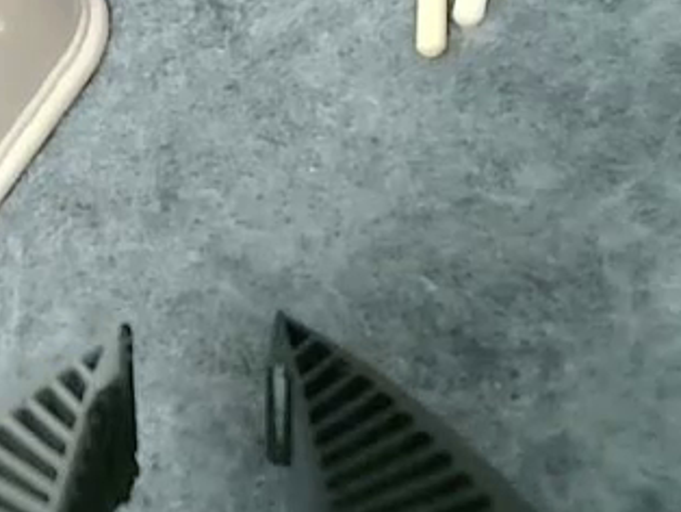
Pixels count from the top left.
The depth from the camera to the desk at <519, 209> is six inches.
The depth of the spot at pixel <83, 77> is seven inches.
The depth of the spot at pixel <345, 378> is five inches.
